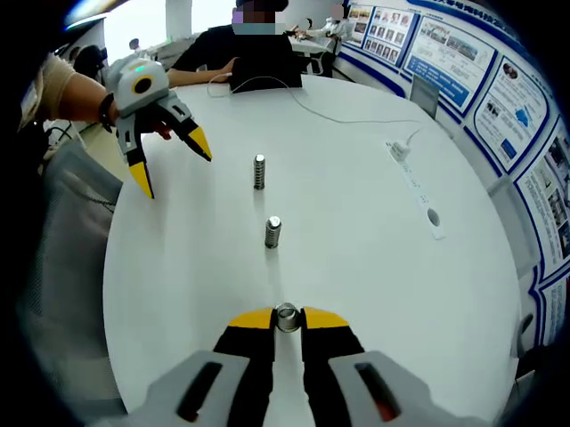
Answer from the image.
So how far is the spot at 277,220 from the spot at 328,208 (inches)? About 4.4 inches.
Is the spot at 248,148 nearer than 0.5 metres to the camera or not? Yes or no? Yes.
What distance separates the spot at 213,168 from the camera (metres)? About 0.283 metres.
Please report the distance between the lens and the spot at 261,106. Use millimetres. About 403 millimetres.
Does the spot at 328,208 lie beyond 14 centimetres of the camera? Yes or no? Yes.
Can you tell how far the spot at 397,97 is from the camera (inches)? About 27.1 inches.
